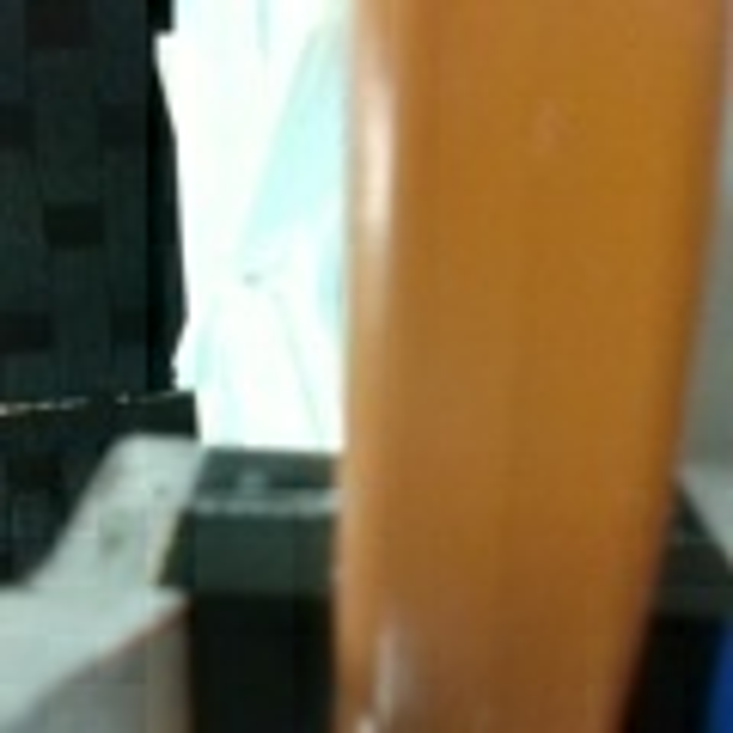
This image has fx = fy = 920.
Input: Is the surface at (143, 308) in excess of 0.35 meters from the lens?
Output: Yes.
